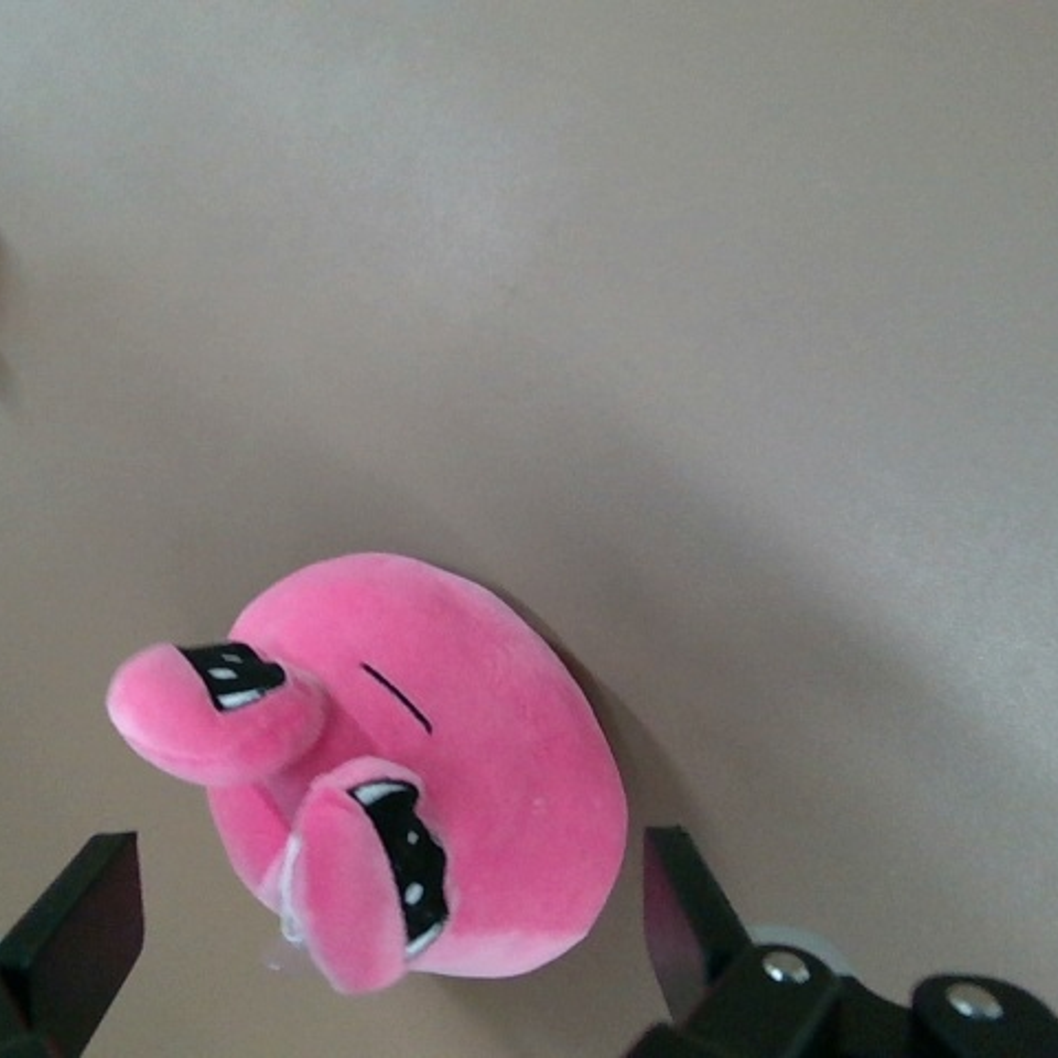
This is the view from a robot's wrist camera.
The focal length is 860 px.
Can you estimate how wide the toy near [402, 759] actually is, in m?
0.178
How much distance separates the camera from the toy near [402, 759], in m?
0.274
